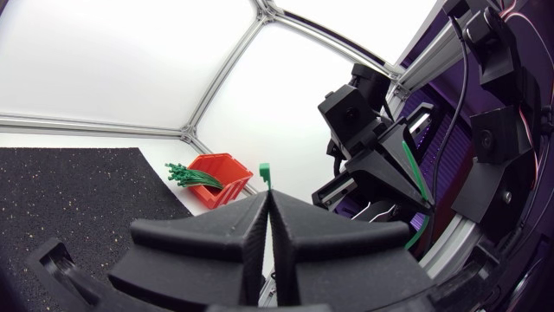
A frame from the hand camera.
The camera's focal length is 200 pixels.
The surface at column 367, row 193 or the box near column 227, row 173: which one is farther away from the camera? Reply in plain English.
When the surface at column 367, row 193 and the box near column 227, row 173 are compared by camera distance, the farther is the box near column 227, row 173.

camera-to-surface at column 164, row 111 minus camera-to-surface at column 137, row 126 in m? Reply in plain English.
The camera's distance to the surface at column 164, row 111 is greater than its distance to the surface at column 137, row 126 by 0.10 meters.

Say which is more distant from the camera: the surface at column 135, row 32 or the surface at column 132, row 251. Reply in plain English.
Of the surface at column 135, row 32 and the surface at column 132, row 251, the camera is farther from the surface at column 135, row 32.

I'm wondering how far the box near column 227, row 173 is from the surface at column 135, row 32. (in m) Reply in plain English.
The real-world distance between the surface at column 135, row 32 and the box near column 227, row 173 is approximately 0.62 meters.

